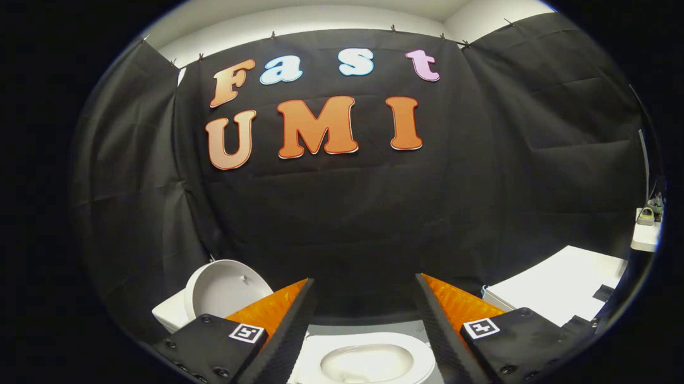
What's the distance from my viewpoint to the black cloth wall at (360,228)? Looks like 103.8 centimetres.
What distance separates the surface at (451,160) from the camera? That's 99.1 centimetres.
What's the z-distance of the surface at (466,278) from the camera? Looks like 100.8 centimetres.
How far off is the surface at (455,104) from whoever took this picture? It's 95.8 centimetres away.
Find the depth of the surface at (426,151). It's 99.8 centimetres away.
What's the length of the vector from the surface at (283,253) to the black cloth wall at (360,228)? That's roughly 46.7 centimetres.
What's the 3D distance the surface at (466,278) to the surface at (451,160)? I get 86.6 centimetres.
